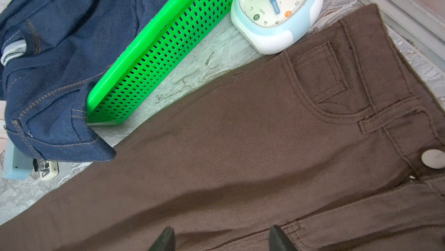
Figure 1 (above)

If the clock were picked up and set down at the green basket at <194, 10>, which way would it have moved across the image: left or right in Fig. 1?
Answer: left
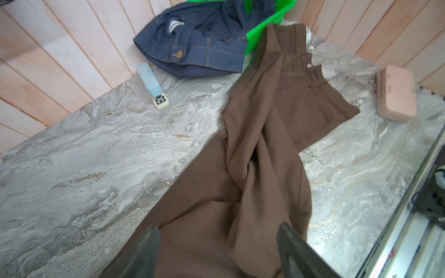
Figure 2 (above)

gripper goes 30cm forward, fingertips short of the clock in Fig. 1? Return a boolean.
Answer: false
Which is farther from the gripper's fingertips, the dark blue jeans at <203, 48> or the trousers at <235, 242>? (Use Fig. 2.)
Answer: the dark blue jeans
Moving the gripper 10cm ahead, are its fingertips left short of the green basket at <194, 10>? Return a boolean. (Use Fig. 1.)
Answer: true
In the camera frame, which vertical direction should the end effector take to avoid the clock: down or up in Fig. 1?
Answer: down
